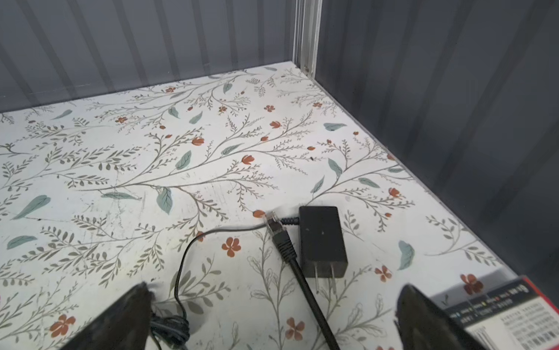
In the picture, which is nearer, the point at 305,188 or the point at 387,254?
the point at 387,254

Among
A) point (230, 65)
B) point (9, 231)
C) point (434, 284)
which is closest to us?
point (434, 284)

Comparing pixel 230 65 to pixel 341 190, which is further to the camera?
pixel 230 65

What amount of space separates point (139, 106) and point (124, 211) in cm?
19.0

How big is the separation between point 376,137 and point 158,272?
33.8 centimetres

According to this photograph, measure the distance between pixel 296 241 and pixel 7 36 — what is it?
1.561 ft

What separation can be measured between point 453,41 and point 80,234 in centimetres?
39.9

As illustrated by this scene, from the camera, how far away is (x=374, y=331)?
18.7 cm

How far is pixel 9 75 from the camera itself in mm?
361

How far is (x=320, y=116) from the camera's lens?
35.8 cm

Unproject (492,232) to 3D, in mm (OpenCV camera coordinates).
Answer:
(219, 54, 265)

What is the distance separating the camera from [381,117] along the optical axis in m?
0.369

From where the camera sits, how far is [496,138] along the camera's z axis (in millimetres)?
236

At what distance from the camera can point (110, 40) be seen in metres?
0.380

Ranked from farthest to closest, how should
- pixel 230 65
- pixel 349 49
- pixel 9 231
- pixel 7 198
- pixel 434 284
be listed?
pixel 230 65 > pixel 349 49 > pixel 7 198 > pixel 9 231 > pixel 434 284

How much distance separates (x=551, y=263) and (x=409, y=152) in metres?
0.163

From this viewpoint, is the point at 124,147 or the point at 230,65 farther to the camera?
the point at 230,65

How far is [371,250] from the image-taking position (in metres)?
0.227

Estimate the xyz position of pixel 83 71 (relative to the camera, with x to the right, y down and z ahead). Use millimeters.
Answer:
(-323, -161, 394)

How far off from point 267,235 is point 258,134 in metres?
0.140

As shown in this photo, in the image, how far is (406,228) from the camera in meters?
0.241

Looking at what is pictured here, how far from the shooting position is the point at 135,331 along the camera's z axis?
3.25 inches

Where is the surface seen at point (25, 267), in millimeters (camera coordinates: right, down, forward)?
(-212, 72, 211)
